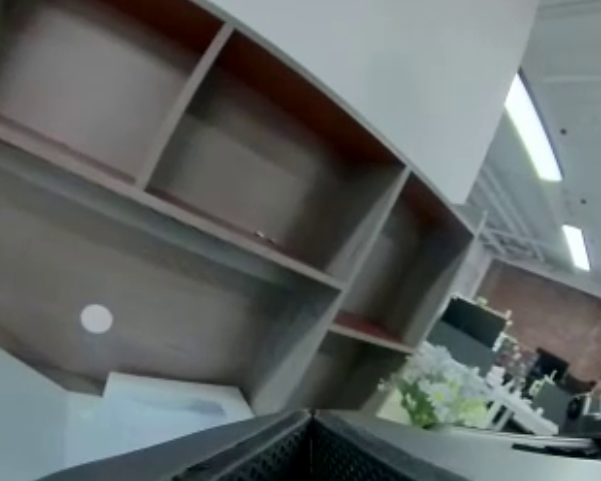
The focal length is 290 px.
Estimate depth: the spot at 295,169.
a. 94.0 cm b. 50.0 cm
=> b.
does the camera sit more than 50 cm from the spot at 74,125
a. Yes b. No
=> b.
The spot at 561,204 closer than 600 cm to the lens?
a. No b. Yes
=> b.
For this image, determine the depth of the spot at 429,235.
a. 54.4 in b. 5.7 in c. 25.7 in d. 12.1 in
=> c.
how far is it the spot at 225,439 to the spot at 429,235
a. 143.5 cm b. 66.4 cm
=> b.
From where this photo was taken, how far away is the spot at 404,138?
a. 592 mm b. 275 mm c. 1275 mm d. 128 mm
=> a.
